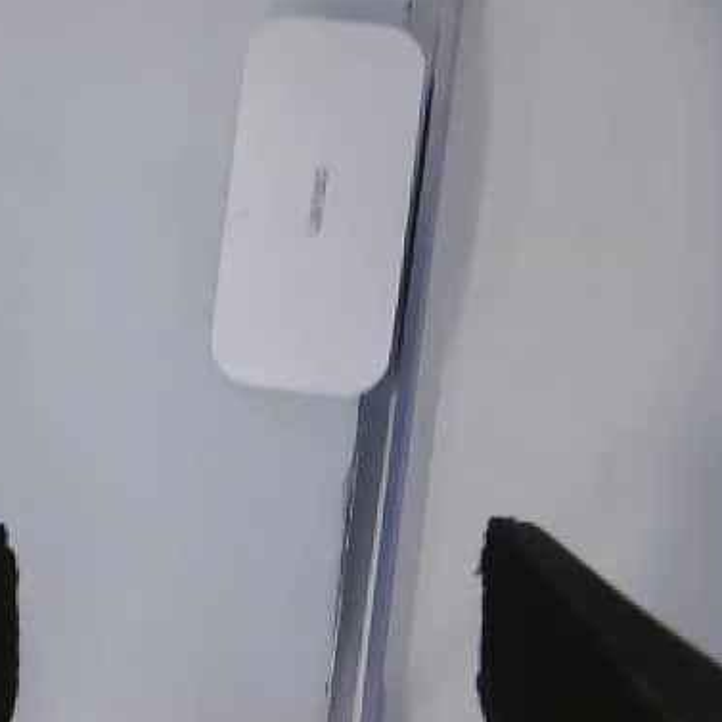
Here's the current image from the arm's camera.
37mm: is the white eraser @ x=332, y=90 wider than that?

Yes.

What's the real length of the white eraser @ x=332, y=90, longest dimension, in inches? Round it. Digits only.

5

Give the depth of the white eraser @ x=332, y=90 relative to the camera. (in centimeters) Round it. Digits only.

32

